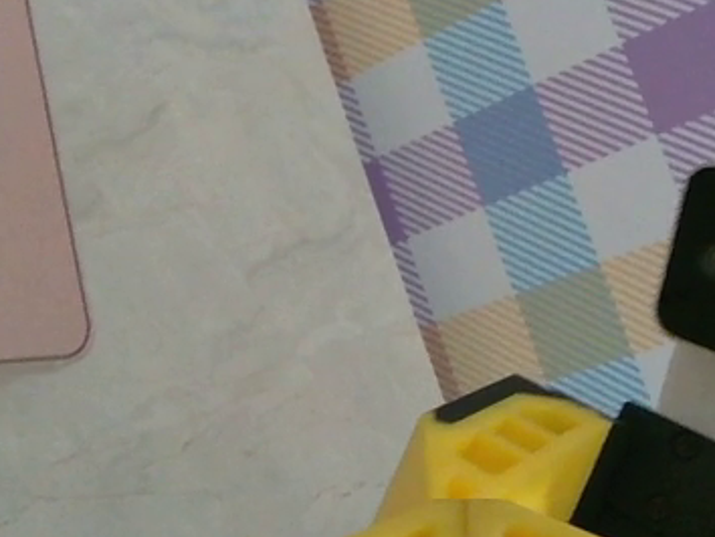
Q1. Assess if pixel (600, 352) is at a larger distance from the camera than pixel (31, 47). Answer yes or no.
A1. yes

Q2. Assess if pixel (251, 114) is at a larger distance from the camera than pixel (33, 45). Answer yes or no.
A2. yes

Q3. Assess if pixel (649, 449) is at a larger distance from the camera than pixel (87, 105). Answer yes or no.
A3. no

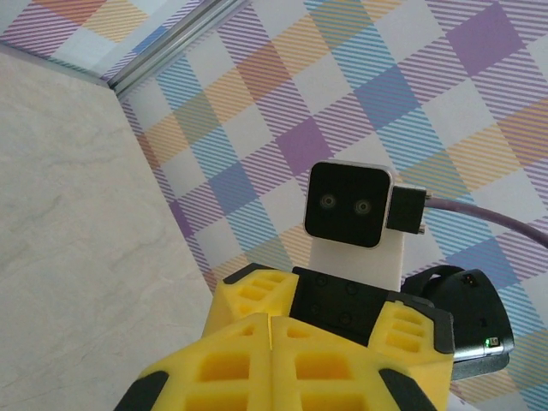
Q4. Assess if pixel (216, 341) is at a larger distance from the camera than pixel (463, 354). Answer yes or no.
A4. no

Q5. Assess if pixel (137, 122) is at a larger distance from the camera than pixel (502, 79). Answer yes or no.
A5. yes

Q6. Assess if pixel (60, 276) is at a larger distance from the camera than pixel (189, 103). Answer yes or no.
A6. no

